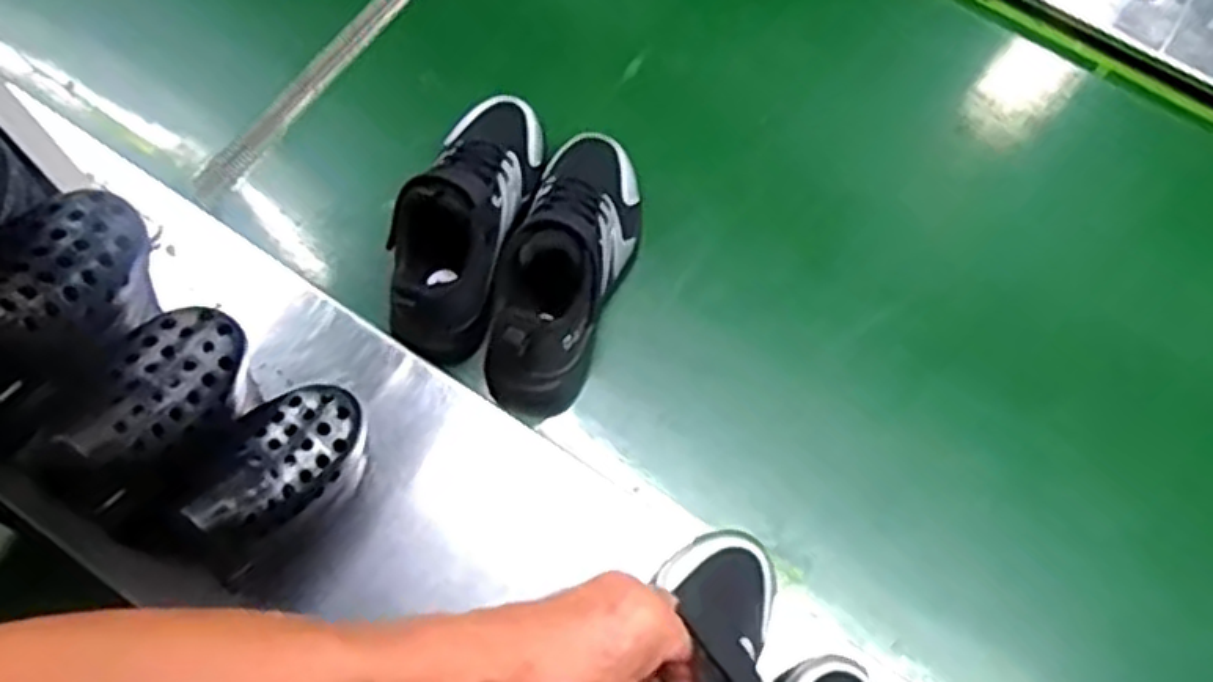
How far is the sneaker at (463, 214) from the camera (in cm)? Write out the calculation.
Edges: (507, 95), (414, 351)
Real size across the view ≈ 20.0 cm
Size in pixels = √((507 − 414)² + (351 − 95)²) = 272 px
Focal length ≈ 940 px
Distance = focal length × real size / size in pixels = 940 × 20.0 / 272 = 69.1 cm
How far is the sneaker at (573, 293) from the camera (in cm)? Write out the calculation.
Edges: (613, 137), (504, 409)
Real size across the view ≈ 21.0 cm
Size in pixels = √((613 − 504)² + (409 − 137)²) = 293 px
Distance = focal length × real size / size in pixels = 940 × 21.0 / 293 = 67.4 cm
